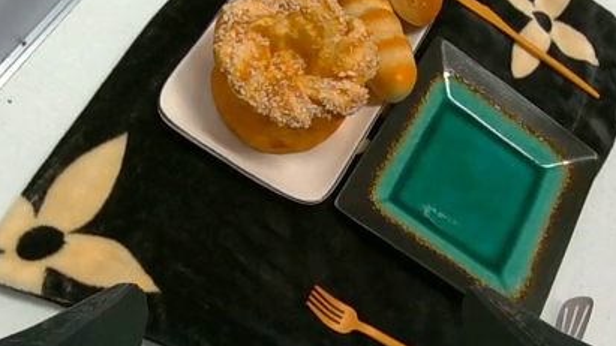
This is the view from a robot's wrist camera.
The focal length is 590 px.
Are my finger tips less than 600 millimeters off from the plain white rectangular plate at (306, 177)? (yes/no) Yes
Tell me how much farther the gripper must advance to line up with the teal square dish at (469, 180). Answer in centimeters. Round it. 30
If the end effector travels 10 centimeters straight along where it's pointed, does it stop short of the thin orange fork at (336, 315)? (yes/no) Yes
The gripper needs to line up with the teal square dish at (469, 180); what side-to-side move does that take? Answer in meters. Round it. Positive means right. +0.14
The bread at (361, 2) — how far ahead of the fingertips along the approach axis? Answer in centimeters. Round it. 39
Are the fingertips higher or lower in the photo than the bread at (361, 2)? Lower
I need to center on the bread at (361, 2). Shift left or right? right
